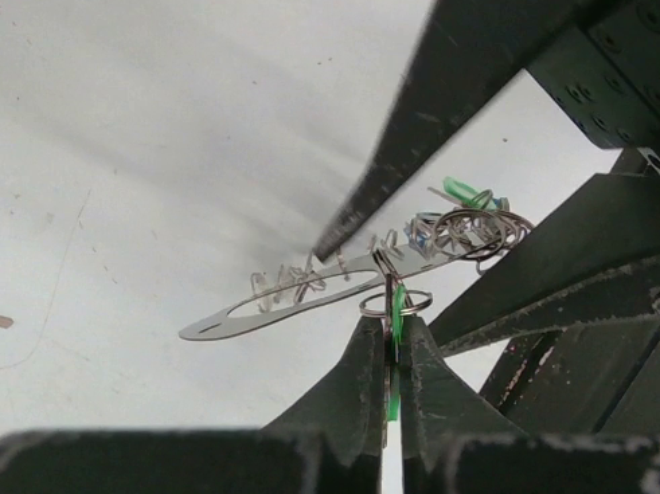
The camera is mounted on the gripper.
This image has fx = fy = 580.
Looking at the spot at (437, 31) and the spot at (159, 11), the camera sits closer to the spot at (437, 31).
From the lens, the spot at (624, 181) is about 13.7 centimeters away.
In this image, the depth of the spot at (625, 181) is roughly 13.6 centimeters.
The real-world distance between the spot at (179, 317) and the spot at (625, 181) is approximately 35.4 centimeters.
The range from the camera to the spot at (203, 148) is 41.1 centimeters.
